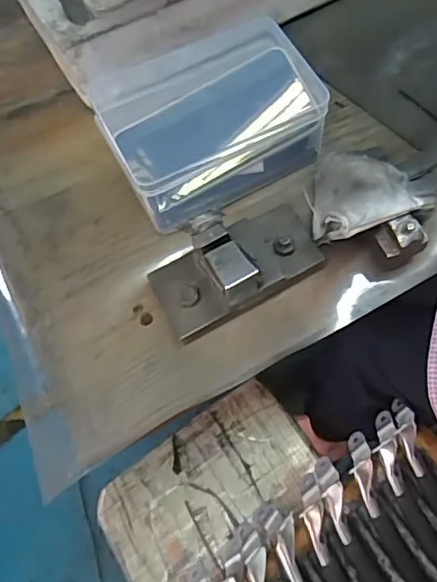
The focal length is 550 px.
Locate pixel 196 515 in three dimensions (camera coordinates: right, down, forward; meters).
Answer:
(-0.022, 0.282, 0.775)

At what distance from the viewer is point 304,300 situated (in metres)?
0.45

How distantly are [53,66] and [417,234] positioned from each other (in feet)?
1.35

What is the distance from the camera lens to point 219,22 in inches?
19.75

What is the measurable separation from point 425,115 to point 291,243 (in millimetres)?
207

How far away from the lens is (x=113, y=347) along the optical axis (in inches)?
17.63

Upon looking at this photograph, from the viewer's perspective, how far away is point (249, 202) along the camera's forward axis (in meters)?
0.48

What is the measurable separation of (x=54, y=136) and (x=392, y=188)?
1.096 feet

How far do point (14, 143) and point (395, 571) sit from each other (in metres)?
0.58

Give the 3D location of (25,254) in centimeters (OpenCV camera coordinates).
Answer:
(-16.0, -3.6, 48.2)

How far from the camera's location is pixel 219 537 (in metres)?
0.76

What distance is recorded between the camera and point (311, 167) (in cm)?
48.8

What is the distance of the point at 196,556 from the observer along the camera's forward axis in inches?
29.69

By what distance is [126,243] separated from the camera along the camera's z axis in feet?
1.58

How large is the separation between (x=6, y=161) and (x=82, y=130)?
7.5 cm

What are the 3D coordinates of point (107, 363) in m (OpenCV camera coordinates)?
(-0.082, 0.050, 0.444)

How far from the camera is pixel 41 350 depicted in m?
0.45
